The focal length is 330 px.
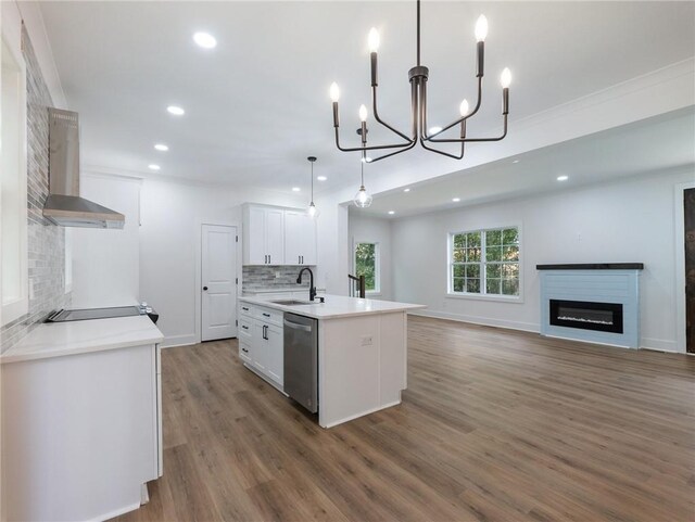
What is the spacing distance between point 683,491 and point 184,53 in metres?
4.16

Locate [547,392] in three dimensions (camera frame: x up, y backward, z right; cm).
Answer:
(-135, -333, 205)

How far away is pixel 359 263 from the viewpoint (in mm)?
9266

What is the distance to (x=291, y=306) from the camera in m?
3.13

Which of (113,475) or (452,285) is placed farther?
(452,285)

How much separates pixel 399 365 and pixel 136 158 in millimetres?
4389

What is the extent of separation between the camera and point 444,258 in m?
8.16

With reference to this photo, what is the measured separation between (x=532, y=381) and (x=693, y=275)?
3.38 meters

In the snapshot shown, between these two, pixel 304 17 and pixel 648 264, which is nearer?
pixel 304 17

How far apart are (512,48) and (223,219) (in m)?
4.91

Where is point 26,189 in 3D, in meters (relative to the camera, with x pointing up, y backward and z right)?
(0.38, -1.74, -1.71)

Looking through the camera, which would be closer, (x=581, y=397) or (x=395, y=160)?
(x=581, y=397)

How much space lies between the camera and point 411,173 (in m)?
4.64

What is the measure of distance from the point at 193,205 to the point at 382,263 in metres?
5.48

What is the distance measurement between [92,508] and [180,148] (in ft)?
12.1

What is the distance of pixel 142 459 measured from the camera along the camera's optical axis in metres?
1.77

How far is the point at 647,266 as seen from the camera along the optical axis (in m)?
5.18

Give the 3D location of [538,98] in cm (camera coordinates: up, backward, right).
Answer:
(144, -287, 168)

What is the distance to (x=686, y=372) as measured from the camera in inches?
156

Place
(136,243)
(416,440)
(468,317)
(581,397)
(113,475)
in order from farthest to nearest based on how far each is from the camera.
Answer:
(468,317) > (136,243) > (581,397) > (416,440) > (113,475)

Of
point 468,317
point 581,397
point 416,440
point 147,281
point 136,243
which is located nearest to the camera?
point 416,440

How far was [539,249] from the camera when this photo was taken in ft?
21.1

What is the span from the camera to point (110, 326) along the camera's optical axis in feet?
7.10
